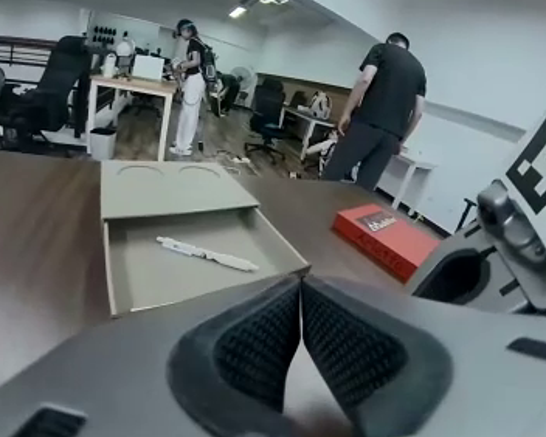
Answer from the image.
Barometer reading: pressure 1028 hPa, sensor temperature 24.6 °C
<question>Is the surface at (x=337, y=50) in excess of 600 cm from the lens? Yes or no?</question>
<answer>no</answer>
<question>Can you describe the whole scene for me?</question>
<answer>A dark two-fingered gripper points toward a table holding an open pale box with a white pen inside and a red box-like item to the right. Behind it is a room with desks, office chairs and assorted equipment. Two people are standing in the background, one in white trousers and one in dark clothes with their back turned.</answer>
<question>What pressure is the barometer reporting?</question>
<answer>1028 hPa</answer>
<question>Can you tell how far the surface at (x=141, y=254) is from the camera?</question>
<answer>The depth of the surface at (x=141, y=254) is 28.7 cm.</answer>
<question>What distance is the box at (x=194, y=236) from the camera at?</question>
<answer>The box at (x=194, y=236) appears at a camera distance of 34.6 cm.</answer>
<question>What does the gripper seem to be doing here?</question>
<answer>It seems to be handling a pen in or near an open drawer-like box on the table.</answer>
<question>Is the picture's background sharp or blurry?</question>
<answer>Blurry</answer>
